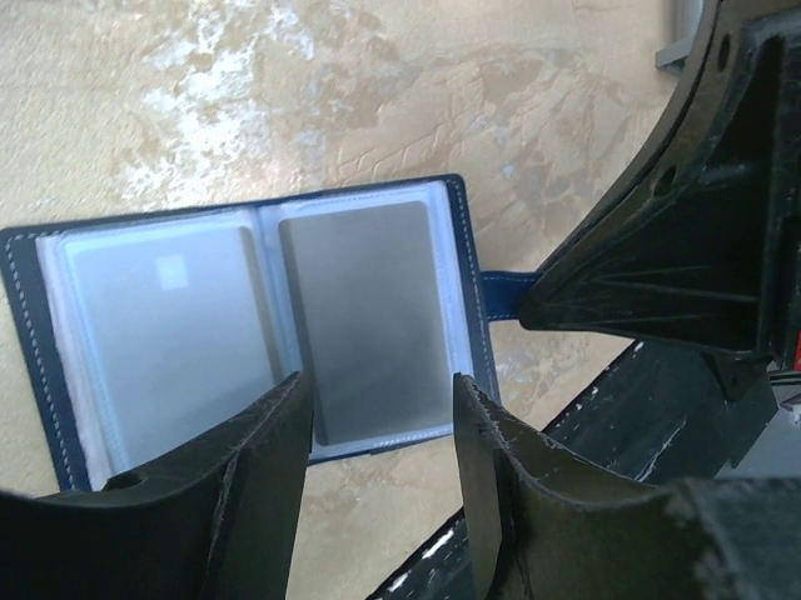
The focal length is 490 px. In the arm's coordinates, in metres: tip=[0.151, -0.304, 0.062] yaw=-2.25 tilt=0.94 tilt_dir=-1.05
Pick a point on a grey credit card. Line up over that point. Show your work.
Grey credit card: pixel (363, 319)
Spot straight below the gripper: (354, 375)
Error right in the image ≈ 0.004 m
Error up in the image ≈ 0.019 m
Image right, in the arm's axes = (cos(yaw), sin(yaw)) = (cos(-2.25), sin(-2.25)) = (-0.628, -0.778)
Image up, in the arm's axes = (-sin(yaw), cos(yaw)) = (0.778, -0.628)
Move = error right × image right + error up × image up = 0.004 × (-0.628, -0.778) + 0.019 × (0.778, -0.628) = (0.012, -0.015) m
Goal = tip + move = (0.151, -0.304) + (0.012, -0.015) = (0.163, -0.319) m
Length of the move = √(0.012² + (-0.015)²) = 0.019 m
Lined up before moving (within 0.02 m)? 0.019 < 0.02, so yes
